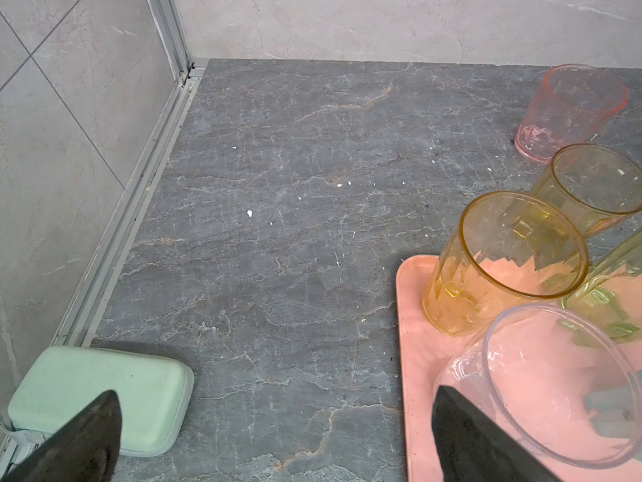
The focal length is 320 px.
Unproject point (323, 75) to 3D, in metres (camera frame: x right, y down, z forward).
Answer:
(0.001, -0.275, 0.566)

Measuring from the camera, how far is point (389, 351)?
35.2 cm

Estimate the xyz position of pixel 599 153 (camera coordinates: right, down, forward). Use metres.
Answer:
(0.285, -0.086, 0.374)

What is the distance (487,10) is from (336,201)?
15.35 inches

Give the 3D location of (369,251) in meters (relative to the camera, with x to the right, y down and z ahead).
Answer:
(0.056, 0.010, 0.406)

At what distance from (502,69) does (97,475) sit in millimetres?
696

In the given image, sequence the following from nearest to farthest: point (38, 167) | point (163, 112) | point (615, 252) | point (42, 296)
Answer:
point (615, 252) → point (38, 167) → point (42, 296) → point (163, 112)

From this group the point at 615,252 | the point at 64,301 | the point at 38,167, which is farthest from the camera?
the point at 64,301

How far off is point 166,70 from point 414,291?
57.5cm

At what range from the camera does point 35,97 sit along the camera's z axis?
0.316m

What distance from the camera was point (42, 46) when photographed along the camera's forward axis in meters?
0.317

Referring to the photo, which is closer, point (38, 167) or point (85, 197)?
point (38, 167)

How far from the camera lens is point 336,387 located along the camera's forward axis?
1.091 ft

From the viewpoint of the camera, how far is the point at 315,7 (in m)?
0.536

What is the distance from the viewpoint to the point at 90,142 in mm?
408

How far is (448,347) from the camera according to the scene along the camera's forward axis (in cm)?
35.4

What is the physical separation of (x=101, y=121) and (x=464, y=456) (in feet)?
1.751

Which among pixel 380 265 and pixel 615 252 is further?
pixel 380 265

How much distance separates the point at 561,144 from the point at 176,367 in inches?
20.22

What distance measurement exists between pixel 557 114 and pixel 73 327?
64.2 cm

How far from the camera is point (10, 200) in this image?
30.3 cm

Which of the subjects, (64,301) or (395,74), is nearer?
(64,301)

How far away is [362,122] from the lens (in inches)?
20.13
